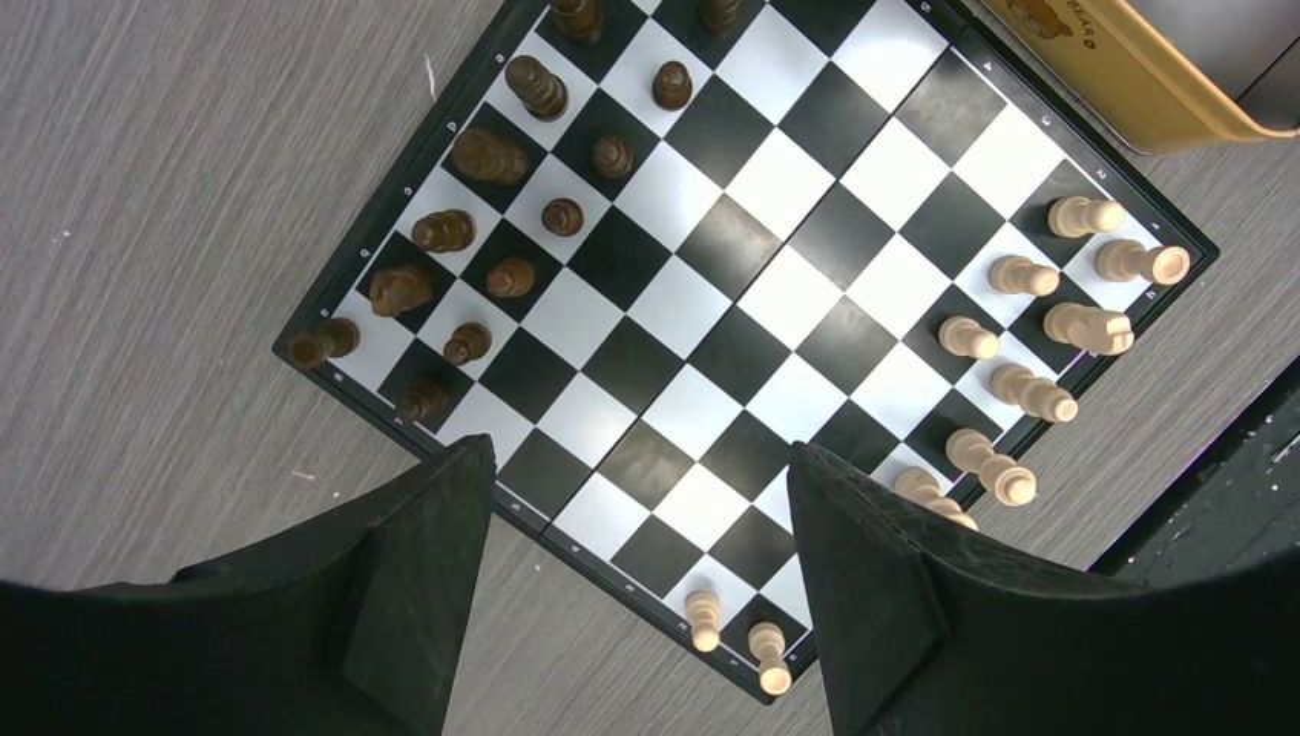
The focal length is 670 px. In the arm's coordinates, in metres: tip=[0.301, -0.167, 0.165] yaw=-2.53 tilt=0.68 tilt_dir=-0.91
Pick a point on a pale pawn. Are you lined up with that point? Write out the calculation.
Pale pawn: pixel (1017, 390)
Spot straight below the gripper: (652, 352)
Gap right in the picture ≈ 0.148 m
Gap up in the picture ≈ -0.011 m
Picture right, in the arm's axes = (cos(yaw), sin(yaw)) = (cos(-2.53), sin(-2.53)) = (-0.819, -0.574)
Picture up, in the arm's axes = (-sin(yaw), cos(yaw)) = (0.574, -0.819)
Move = gap right · picture right + gap up · picture up = 0.148 · (-0.819, -0.574) + (-0.011) · (0.574, -0.819) = (-0.128, -0.076) m
Goal = tip + move = (0.301, -0.167) + (-0.128, -0.076) = (0.173, -0.243) m
Distance to move = √((-0.128)² + (-0.076)²) = 0.149 m
Lined up (within 0.02 m)? 0.149 ≥ 0.02, so no
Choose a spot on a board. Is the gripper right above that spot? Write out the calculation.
Board: pixel (868, 154)
Spot straight below the gripper: (652, 352)
Gap right in the picture ≈ 0.085 m
Gap up in the picture ≈ 0.081 m
Picture right, in the arm's axes = (cos(yaw), sin(yaw)) = (cos(-2.53), sin(-2.53)) = (-0.819, -0.574)
Picture up, in the arm's axes = (-sin(yaw), cos(yaw)) = (0.574, -0.819)
Move = gap right · picture right + gap up · picture up = 0.085 · (-0.819, -0.574) + 0.081 · (0.574, -0.819) = (-0.023, -0.115) m
Goal = tip + move = (0.301, -0.167) + (-0.023, -0.115) = (0.278, -0.282) m
Distance to move = √((-0.023)² + (-0.115)²) = 0.117 m
Lined up (within 0.02 m)? 0.117 ≥ 0.02, so no
